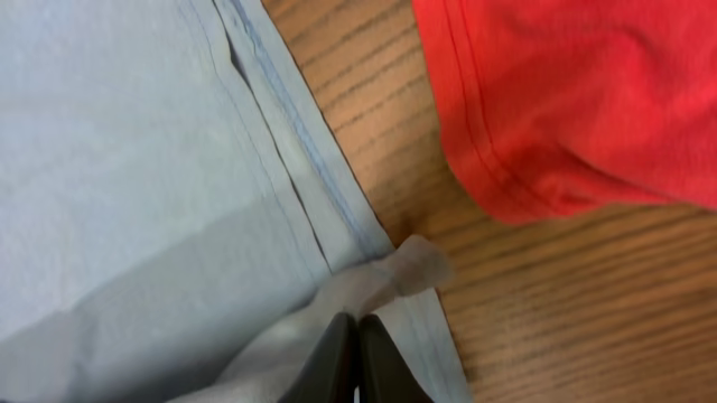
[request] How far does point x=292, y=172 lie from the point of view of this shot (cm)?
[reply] 16.1
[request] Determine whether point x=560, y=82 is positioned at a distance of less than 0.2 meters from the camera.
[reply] Yes
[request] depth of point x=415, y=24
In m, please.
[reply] 0.143
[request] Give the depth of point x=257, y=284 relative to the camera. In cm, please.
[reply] 17.4
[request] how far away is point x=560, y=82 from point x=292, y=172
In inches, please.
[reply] 4.3
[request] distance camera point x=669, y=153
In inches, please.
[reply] 4.8
